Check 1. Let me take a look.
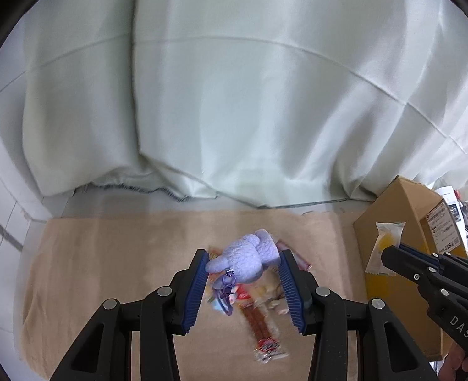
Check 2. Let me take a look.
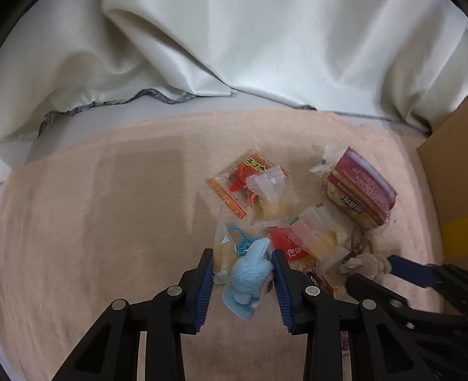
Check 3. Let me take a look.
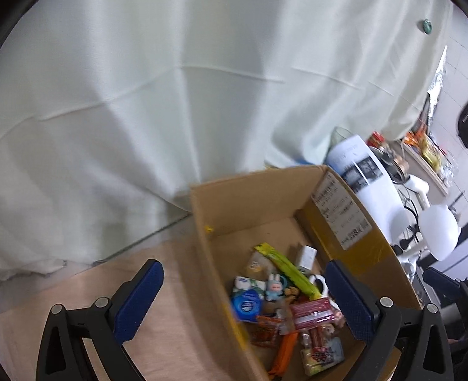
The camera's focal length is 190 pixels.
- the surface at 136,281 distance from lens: 8.1 centimeters.
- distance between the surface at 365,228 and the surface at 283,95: 25.7 centimeters.
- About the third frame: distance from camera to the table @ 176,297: 28.7 centimeters.
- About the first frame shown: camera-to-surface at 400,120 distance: 27.2 centimeters.
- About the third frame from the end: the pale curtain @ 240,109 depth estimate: 27.7 centimeters.
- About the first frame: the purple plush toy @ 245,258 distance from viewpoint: 10.4 centimeters.
